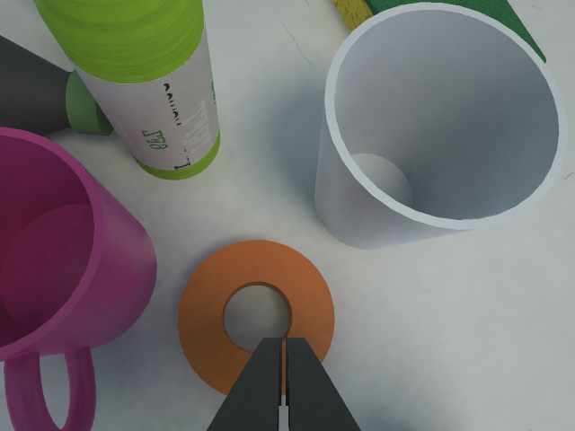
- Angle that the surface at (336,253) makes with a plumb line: 90°
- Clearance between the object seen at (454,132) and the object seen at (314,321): 2.0 cm
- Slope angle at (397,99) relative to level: 83°
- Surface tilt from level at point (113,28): 70°
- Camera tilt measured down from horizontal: 74°
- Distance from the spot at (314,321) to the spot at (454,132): 10.6 cm
